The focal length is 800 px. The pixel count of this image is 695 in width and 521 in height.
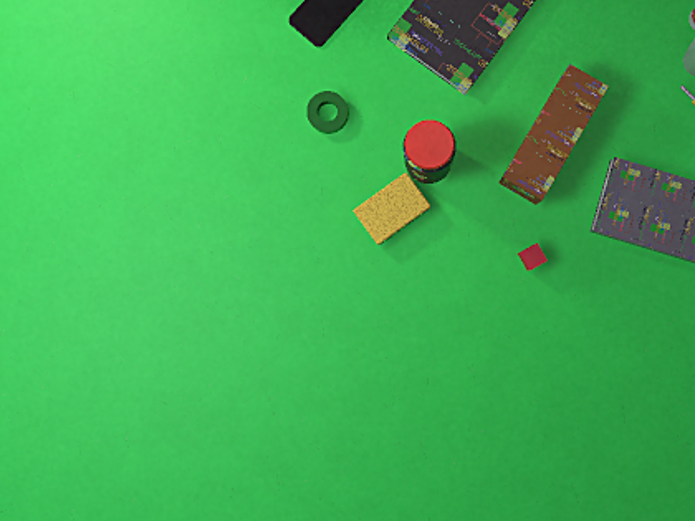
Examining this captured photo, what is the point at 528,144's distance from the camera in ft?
3.79

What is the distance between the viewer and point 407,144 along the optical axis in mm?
1090

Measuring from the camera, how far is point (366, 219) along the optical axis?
121.7 cm

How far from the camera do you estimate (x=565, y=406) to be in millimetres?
1211

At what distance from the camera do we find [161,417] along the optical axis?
1.27 metres

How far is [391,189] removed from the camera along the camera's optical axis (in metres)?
1.22

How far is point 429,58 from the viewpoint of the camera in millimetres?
1221

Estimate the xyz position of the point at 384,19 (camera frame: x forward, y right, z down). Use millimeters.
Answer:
(1251, 60, -386)

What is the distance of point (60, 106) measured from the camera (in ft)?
4.25

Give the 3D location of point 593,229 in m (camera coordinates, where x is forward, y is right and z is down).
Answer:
(1.203, 0.381, -0.048)

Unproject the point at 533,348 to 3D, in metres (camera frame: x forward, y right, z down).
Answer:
(1.217, 0.288, 0.135)

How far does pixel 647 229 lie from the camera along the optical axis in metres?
1.18
